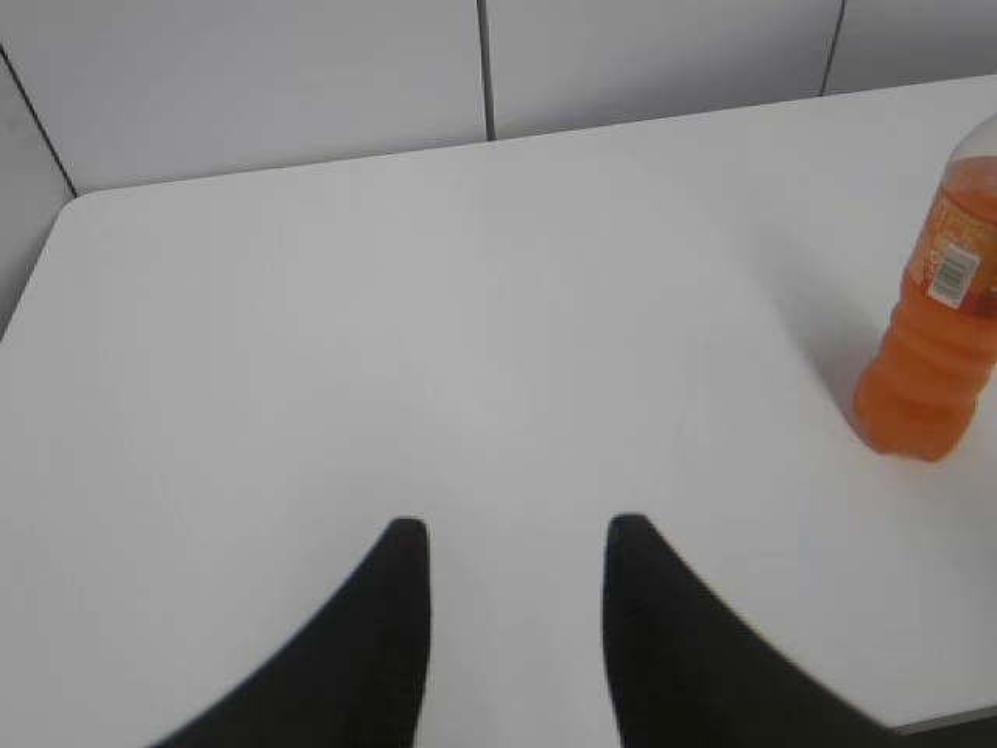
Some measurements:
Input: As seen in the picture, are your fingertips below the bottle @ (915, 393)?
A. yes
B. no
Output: A
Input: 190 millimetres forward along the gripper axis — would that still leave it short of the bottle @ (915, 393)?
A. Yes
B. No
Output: A
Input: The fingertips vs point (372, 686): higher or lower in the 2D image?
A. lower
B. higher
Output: B
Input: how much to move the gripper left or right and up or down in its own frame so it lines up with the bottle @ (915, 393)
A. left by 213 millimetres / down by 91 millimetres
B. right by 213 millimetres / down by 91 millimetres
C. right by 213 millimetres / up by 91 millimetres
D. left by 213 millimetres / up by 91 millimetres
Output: B
